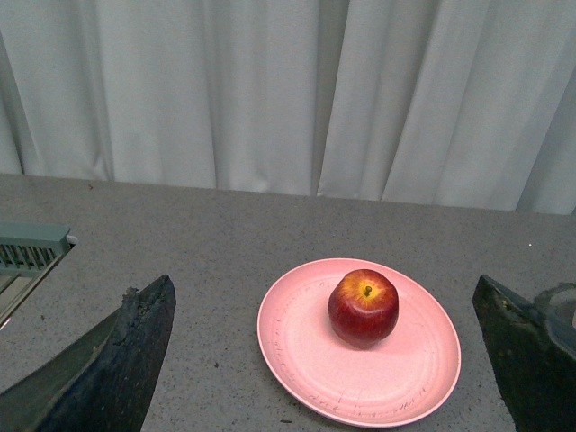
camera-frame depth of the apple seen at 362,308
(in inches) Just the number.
14.9
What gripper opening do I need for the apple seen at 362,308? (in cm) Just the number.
8.3
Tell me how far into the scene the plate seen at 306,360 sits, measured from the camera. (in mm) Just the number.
395
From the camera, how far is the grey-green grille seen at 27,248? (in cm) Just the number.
57.9
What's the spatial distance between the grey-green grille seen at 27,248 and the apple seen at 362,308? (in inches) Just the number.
21.4
